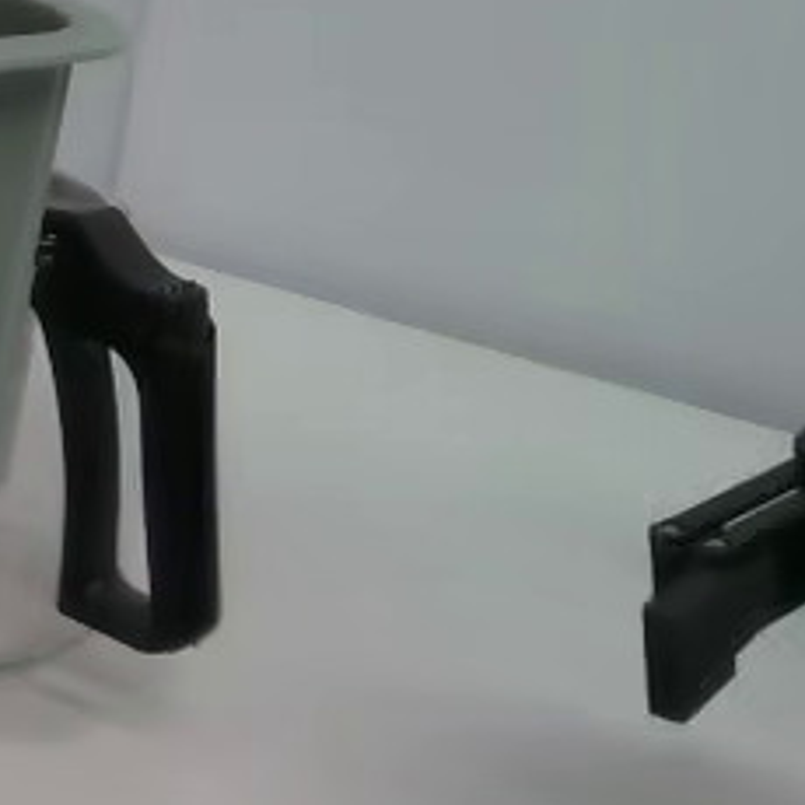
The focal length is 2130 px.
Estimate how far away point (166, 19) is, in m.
0.947
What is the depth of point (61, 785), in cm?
49.5
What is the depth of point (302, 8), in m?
0.932
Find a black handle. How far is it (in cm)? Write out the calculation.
Position in the image: (110, 299)
Edge pixels: (115, 207), (151, 653)
Size in the image = sqrt((151 - 115)^2 + (653 - 207)^2) = 447 px
Physical size ≈ 11.0 cm
Distance from the camera = focal length * physical size / size in the image = 2130 * 11.0 / 447 = 52.4 cm
